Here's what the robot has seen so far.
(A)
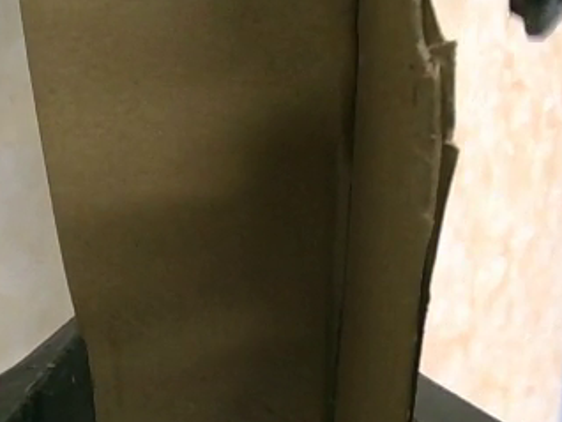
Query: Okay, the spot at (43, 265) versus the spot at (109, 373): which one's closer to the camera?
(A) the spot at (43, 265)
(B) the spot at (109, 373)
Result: B
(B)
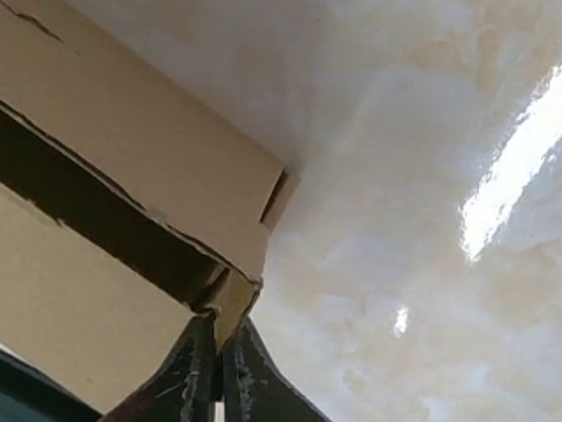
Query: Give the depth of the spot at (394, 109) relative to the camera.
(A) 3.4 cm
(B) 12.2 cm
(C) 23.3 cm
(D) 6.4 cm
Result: C
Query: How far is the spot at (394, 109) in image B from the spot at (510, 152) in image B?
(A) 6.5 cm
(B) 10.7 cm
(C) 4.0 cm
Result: C
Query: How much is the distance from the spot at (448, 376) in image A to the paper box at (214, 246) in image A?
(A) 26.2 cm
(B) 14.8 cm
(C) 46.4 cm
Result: C
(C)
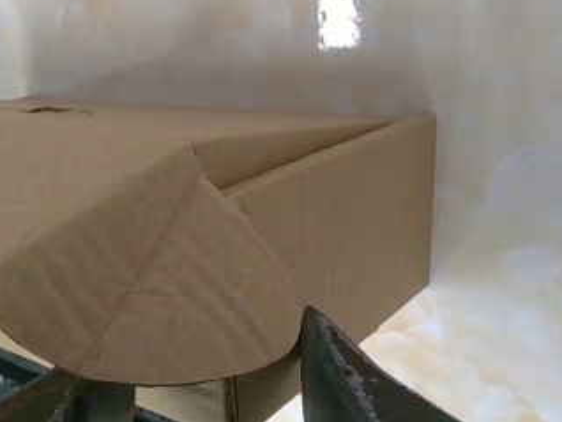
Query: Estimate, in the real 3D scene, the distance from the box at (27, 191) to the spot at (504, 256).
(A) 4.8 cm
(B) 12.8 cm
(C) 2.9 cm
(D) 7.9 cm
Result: B
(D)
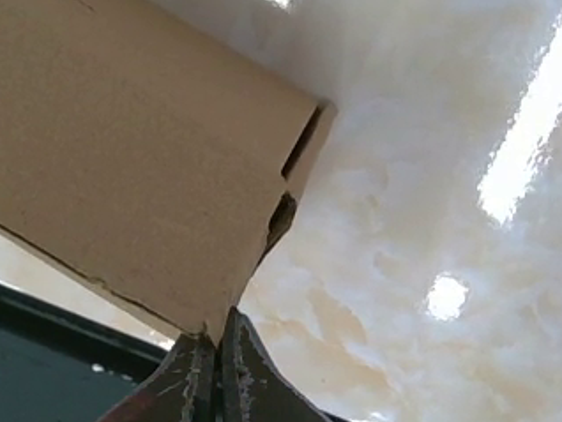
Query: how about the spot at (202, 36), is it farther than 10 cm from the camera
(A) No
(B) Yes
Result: B
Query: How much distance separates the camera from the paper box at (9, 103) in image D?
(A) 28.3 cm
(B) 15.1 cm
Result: B
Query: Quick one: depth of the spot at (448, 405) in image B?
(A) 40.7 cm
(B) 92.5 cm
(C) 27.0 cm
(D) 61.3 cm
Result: C
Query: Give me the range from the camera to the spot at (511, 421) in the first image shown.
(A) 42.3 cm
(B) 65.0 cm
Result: B
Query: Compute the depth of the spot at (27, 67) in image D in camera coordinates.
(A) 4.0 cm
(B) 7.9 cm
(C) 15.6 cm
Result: C
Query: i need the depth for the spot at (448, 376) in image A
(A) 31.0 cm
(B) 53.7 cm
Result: B
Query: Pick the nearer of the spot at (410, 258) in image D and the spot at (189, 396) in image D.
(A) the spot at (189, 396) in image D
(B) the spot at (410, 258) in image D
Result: A
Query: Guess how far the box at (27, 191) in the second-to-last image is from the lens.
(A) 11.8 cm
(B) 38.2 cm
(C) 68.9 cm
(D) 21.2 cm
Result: A
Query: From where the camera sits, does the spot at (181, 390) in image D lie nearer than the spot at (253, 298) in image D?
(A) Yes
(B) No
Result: A
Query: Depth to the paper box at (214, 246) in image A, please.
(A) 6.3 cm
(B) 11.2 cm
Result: B
